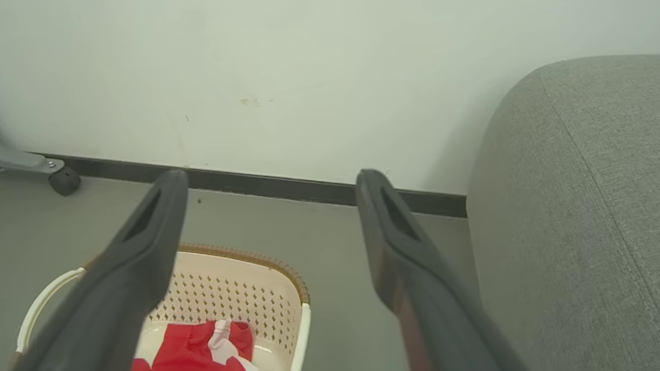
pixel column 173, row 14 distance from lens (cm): 63.8
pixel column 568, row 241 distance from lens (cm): 33.4
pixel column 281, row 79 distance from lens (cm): 67.5
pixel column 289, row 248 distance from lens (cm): 72.6
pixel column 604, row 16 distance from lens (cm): 53.8
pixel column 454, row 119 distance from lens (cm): 66.5
